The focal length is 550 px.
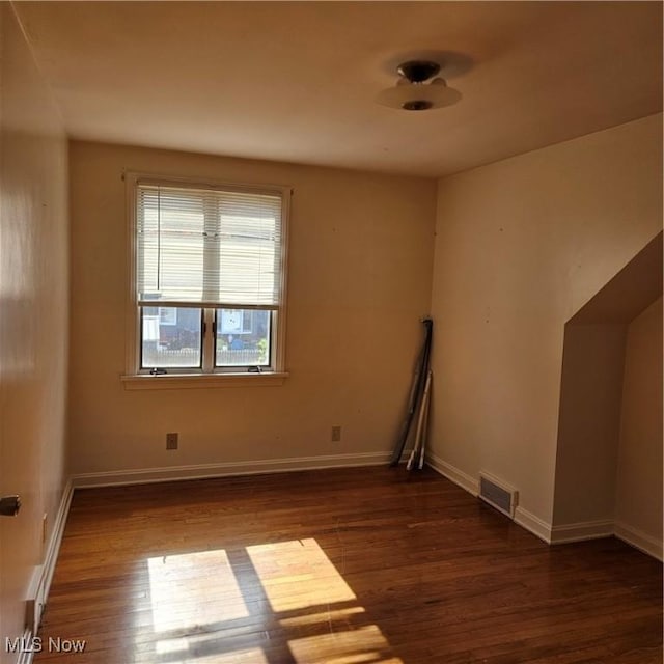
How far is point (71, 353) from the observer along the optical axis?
360cm

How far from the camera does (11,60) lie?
1718 mm

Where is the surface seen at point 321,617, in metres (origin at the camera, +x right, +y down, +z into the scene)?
(-0.05, 1.24, 2.39)

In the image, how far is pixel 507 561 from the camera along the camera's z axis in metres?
2.93

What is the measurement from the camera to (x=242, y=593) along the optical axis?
8.35 ft

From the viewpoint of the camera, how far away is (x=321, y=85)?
2.34 meters

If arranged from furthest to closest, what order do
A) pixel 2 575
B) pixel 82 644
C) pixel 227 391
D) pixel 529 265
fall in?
pixel 227 391 → pixel 529 265 → pixel 82 644 → pixel 2 575

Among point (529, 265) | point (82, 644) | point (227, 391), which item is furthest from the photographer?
point (227, 391)

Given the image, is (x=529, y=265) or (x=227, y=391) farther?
(x=227, y=391)

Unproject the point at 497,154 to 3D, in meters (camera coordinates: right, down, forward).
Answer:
(1.03, -1.11, 3.42)

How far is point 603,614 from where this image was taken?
2.48 m

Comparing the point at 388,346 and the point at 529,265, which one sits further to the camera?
the point at 388,346

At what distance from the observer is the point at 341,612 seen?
2.43 meters

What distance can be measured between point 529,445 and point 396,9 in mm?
2565

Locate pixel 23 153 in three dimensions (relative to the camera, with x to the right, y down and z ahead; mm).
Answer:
(-1062, -616, 1888)

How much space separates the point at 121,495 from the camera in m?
3.62

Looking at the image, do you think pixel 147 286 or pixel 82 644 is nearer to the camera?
pixel 82 644

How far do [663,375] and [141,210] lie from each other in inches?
131

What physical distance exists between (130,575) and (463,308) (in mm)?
2734

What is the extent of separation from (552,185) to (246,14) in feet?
6.90

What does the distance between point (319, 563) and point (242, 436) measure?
1.43 m

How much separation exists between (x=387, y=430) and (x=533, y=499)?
1390 mm

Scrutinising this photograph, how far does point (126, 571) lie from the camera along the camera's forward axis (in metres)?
2.70
